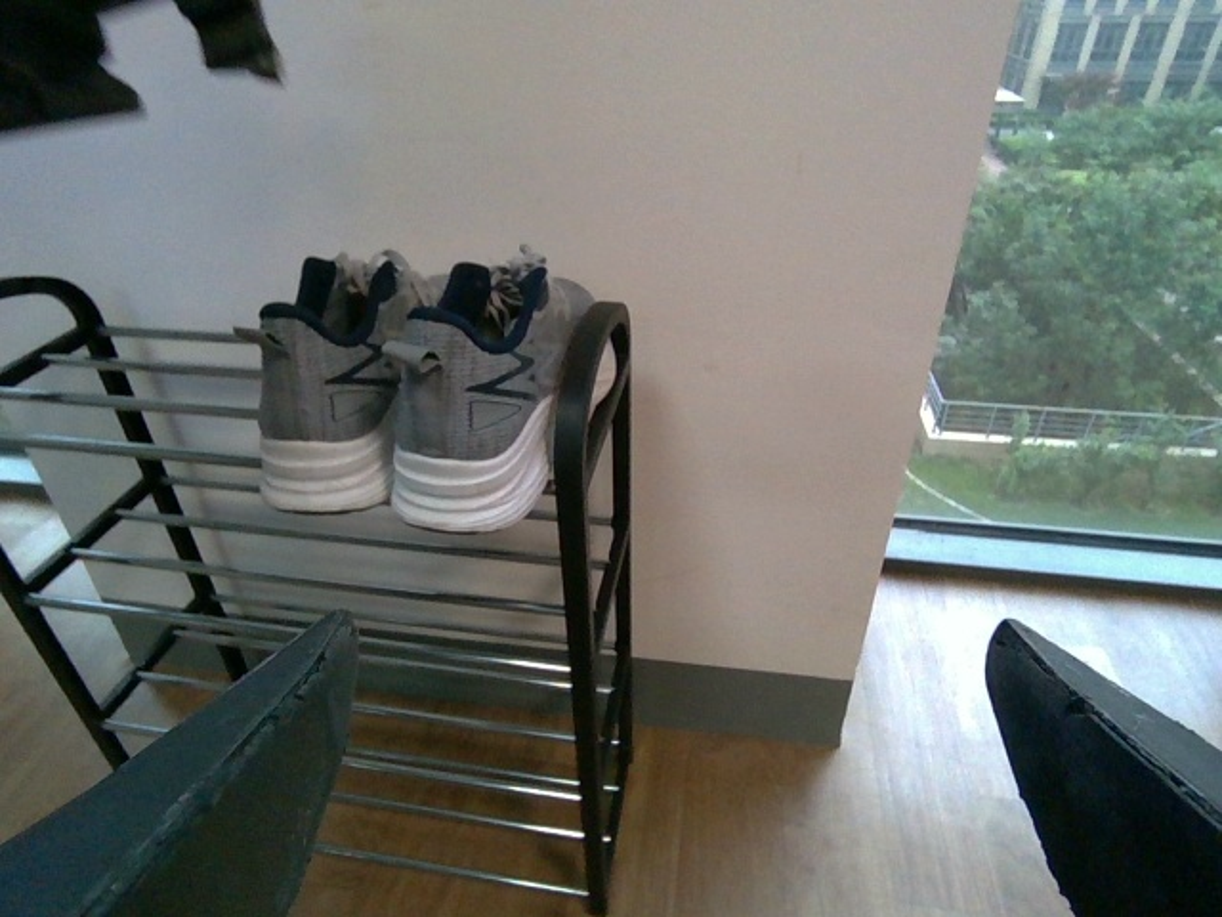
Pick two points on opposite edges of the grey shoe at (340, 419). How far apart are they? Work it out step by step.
Real span: about 13.9 cm
Opposite edges: (329, 263), (347, 508)
Span in pixels = sqrt((347 - 329)^2 + (508 - 263)^2) = 246 px
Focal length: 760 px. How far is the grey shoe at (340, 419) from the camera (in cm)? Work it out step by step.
Depth = focal length * real span / span in pixels = 760 * 13.9 / 246 = 42.9 cm
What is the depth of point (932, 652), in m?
1.029
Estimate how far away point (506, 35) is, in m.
0.489
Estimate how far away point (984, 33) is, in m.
0.455
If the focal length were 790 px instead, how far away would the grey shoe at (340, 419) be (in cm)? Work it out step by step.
Depth = focal length * real span / span in pixels = 790 * 13.9 / 246 = 44.6 cm
